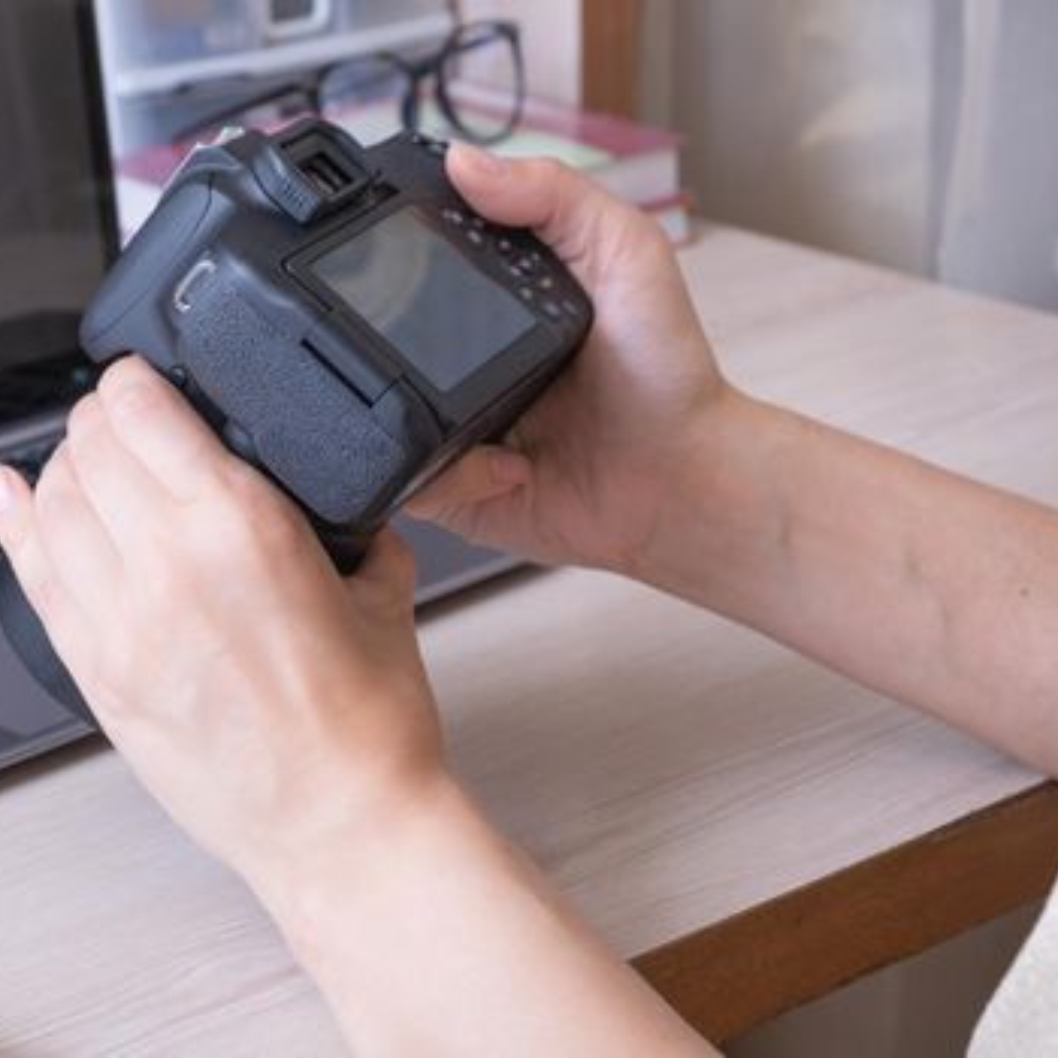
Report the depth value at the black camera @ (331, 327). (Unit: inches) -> The depth is 33.3 in.
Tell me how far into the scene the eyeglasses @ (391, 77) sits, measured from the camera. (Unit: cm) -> 142.7 cm from the camera.
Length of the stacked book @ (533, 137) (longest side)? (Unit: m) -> About 0.210 m.
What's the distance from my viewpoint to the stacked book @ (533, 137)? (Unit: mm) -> Looks like 1370 mm.
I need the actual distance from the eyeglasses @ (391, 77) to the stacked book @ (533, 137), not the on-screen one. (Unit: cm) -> My estimate is 8.4 cm.
